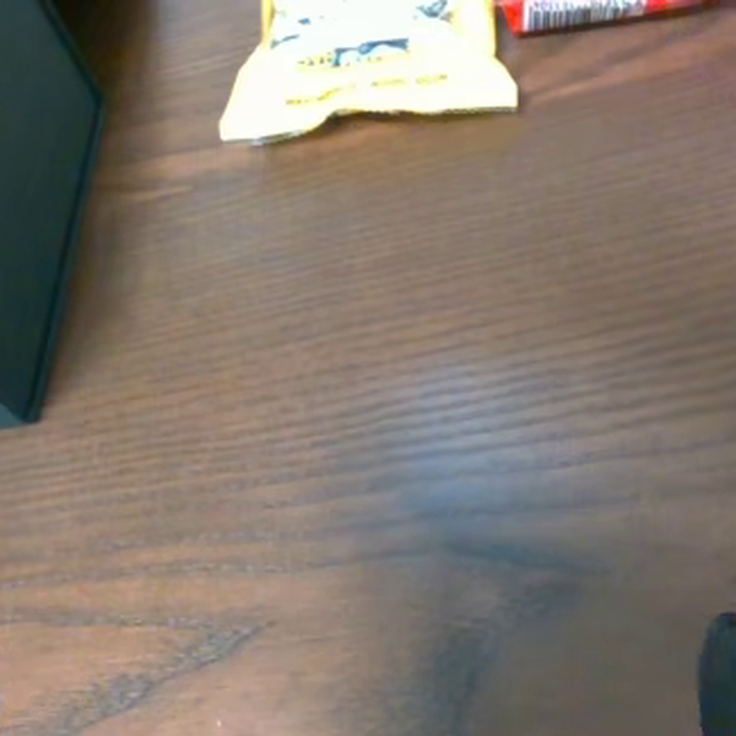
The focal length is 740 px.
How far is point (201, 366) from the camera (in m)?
0.249
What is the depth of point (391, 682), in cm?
18.2
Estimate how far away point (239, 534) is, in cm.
21.3
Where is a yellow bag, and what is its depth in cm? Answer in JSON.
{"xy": [362, 60], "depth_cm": 27.5}
